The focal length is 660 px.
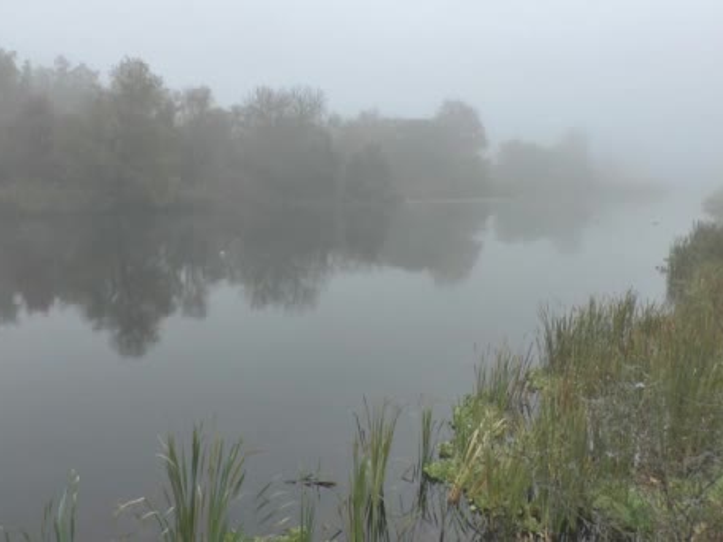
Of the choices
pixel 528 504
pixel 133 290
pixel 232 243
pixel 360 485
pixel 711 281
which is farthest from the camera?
pixel 232 243

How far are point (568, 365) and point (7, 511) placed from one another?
7672 mm

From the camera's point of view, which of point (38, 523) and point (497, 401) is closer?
point (38, 523)

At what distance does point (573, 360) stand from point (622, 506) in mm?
3678

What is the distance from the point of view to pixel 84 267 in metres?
27.9

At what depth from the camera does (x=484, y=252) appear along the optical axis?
1529 inches

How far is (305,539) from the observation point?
6.09m

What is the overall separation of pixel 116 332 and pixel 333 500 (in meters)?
11.3

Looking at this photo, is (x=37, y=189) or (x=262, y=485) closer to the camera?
(x=262, y=485)

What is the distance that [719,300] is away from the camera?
1420cm

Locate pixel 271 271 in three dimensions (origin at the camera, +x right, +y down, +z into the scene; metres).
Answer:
(-3.94, 0.03, 28.93)

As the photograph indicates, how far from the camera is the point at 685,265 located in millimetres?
23219

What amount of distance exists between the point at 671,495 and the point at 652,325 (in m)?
6.15

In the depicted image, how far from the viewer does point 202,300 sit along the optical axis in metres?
22.4

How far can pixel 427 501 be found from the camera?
25.4 ft

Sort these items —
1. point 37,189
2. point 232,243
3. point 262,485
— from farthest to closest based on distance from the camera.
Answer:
point 37,189
point 232,243
point 262,485

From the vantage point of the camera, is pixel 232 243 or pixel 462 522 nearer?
pixel 462 522

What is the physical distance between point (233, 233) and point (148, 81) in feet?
65.8

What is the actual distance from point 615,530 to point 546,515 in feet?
2.99

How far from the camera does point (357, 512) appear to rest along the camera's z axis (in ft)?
18.3

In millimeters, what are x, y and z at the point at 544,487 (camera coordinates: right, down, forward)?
(1759, 2083, 6416)

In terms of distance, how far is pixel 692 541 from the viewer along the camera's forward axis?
17.1ft

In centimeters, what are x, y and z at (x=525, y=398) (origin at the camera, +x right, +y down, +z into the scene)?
(261, 203, 1061)
